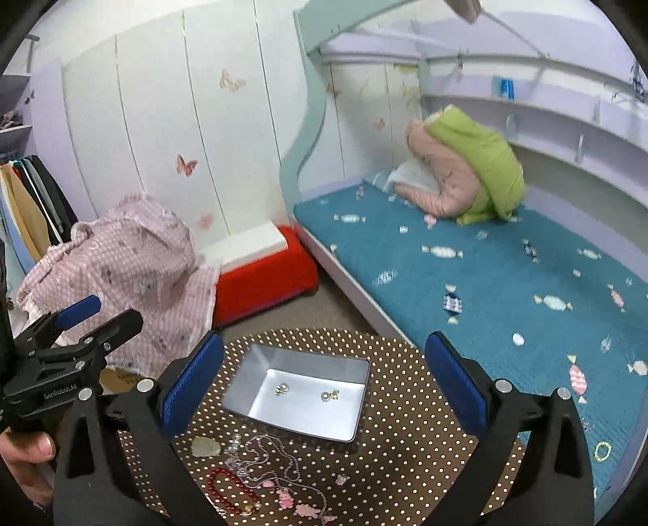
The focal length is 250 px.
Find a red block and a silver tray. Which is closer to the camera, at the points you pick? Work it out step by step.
Red block: at (259, 285), depth ≈ 126.3 cm
Silver tray: at (280, 388), depth ≈ 29.3 cm
Depths: 29.3 < 126.3
Answer: silver tray
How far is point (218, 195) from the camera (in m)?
1.288
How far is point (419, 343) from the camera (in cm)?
63.7
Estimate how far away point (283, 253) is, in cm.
125.5
